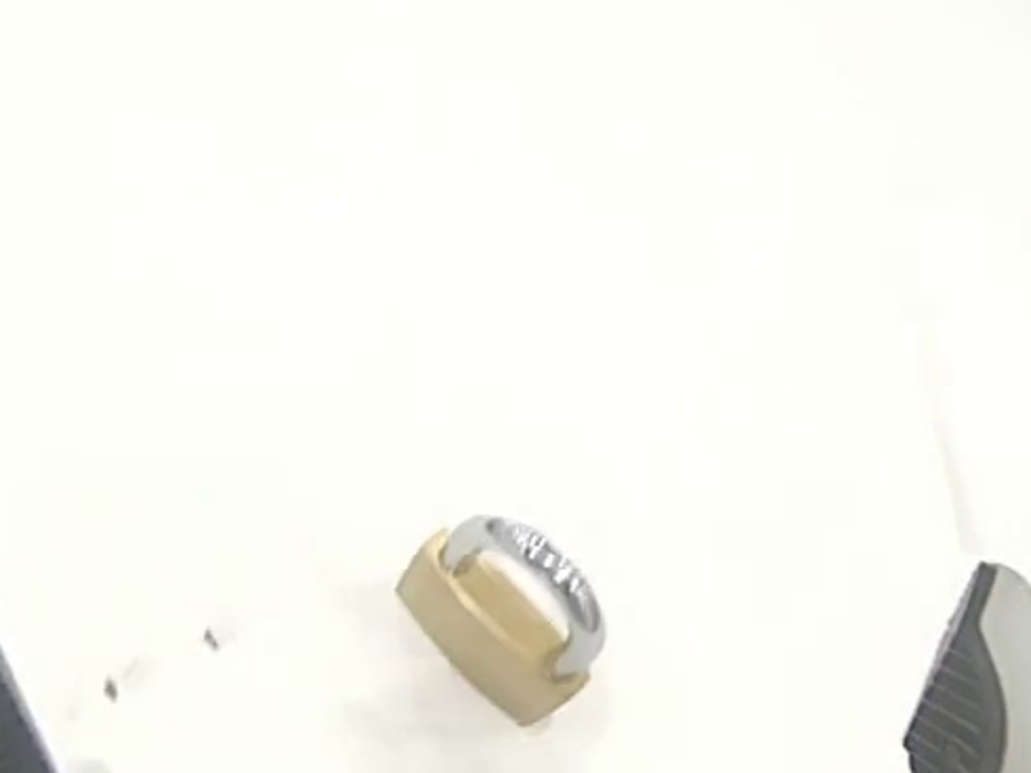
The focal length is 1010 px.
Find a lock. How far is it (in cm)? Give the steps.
Pixel: (500, 618)
Edges: (443, 533), (578, 691)
Span in the image = sqrt((578 - 443)^2 + (691 - 533)^2) = 208 px
True span ≈ 4.4 cm
Depth = focal length * true span / span in the image = 1010 * 4.4 / 208 = 21.4 cm
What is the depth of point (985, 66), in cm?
37.0
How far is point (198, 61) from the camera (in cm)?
29.2
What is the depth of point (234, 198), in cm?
27.7
